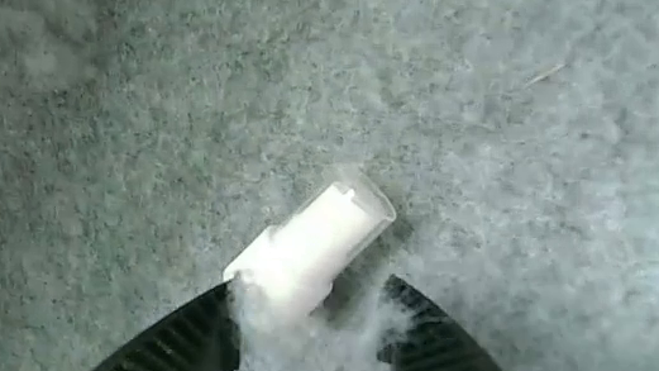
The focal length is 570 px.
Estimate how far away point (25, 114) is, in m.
0.19
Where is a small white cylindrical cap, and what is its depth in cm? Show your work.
Position in the image: (313, 247)
Edge pixels: (265, 293), (374, 184)
Size in the image = √((374 − 265)² + (293 − 184)²) = 154 px
True size ≈ 3.8 cm
Distance = focal length × true size ÷ size in the image = 570 × 3.8 ÷ 154 = 14.1 cm
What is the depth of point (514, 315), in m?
0.13
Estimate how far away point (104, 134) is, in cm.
17.5
